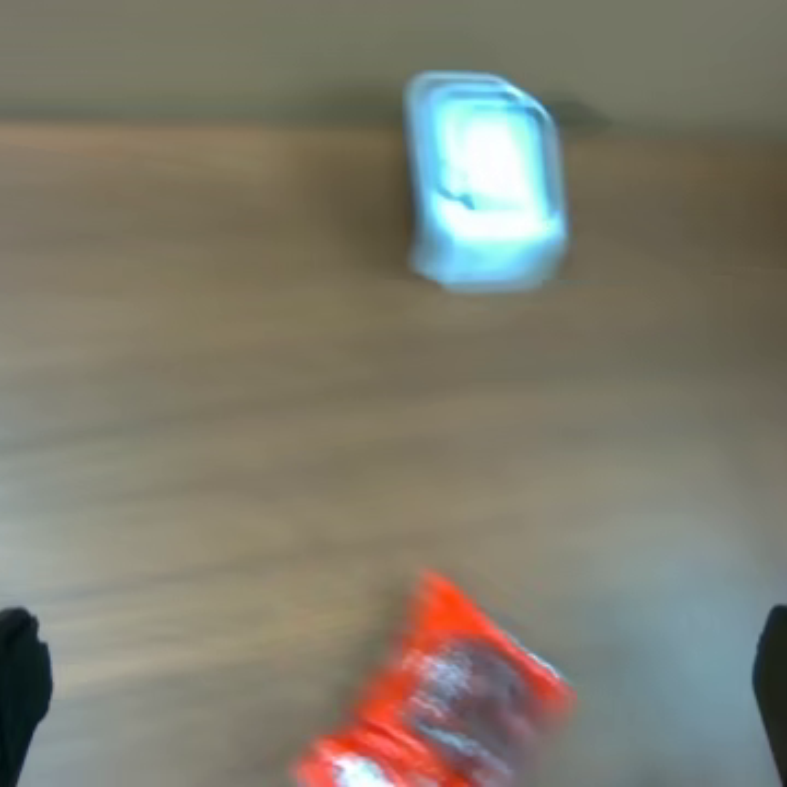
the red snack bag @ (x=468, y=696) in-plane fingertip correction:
Right 37 mm and down 261 mm
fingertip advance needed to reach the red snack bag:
218 mm
